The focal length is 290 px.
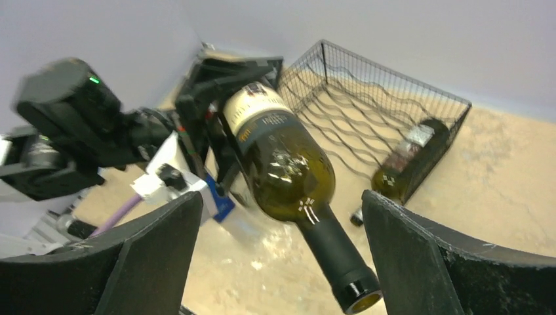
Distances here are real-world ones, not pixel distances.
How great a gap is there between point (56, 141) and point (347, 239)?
0.283 meters

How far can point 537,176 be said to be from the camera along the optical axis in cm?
58.3

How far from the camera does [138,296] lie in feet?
0.284

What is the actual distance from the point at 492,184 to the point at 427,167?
0.149 meters

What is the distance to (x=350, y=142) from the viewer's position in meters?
0.711

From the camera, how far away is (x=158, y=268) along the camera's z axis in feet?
0.330

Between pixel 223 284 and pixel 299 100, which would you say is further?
pixel 299 100

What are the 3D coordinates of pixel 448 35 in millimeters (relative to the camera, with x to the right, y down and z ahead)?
(365, -278, 624)

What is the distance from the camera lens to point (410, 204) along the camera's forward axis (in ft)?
1.990

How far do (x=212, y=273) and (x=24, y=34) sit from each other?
675 millimetres

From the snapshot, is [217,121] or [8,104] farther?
[8,104]

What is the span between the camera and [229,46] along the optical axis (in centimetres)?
100.5

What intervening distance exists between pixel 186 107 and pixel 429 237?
0.721 feet

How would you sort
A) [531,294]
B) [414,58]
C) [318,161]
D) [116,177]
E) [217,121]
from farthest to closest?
[116,177] → [414,58] → [217,121] → [318,161] → [531,294]

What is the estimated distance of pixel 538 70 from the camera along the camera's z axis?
0.596m

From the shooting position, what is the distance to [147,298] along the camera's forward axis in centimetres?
9.2

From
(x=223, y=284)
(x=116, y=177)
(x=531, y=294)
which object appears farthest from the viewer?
(x=116, y=177)

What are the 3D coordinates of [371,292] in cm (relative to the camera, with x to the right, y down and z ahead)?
(5.3, 7.8, 16.9)

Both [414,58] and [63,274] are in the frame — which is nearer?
[63,274]

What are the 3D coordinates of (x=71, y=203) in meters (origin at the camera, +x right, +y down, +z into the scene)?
(-0.615, 0.121, 0.816)

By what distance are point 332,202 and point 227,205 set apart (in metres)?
0.247

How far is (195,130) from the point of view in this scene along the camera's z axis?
0.272 m

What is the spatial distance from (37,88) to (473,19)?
723mm
